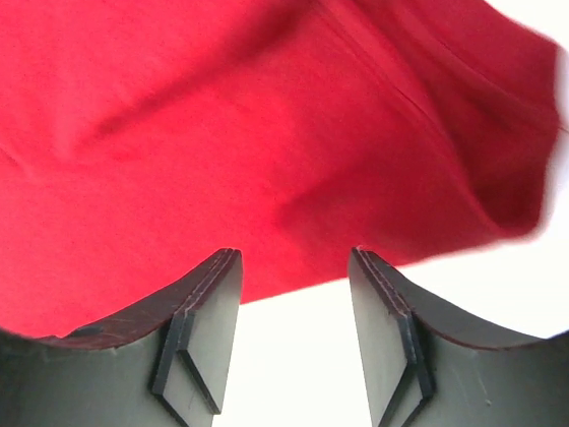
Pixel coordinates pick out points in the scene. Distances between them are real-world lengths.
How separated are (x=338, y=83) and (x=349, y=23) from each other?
0.071ft

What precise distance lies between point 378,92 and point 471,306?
0.327ft

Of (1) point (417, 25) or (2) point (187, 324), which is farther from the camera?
(1) point (417, 25)

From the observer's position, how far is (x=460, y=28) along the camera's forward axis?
128 mm

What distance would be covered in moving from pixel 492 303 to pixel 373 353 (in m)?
0.086

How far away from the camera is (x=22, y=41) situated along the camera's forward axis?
0.181 m

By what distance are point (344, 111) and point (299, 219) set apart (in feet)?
0.165

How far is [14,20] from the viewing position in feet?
0.584

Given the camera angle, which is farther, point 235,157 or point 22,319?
point 22,319

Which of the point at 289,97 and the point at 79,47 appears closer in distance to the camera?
the point at 289,97

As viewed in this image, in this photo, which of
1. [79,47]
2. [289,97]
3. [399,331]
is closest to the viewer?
[399,331]

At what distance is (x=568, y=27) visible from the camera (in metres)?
0.121

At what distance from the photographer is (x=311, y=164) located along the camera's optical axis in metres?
0.162

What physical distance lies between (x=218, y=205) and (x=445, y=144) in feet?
0.325

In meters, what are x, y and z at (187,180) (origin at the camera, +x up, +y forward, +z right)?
(0.015, 0.182, -0.044)

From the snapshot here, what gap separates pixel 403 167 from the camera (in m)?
0.150

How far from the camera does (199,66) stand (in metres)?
0.154

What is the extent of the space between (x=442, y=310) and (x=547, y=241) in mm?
93

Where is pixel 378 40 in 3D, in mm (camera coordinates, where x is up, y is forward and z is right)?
(58, 130, 31)

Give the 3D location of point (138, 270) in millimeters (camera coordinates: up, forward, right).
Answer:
(-30, 213, -77)

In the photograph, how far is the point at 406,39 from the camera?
13.3cm

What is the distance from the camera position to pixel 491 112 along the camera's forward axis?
13.3cm

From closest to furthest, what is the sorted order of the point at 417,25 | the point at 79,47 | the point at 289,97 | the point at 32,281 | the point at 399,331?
1. the point at 399,331
2. the point at 417,25
3. the point at 289,97
4. the point at 79,47
5. the point at 32,281
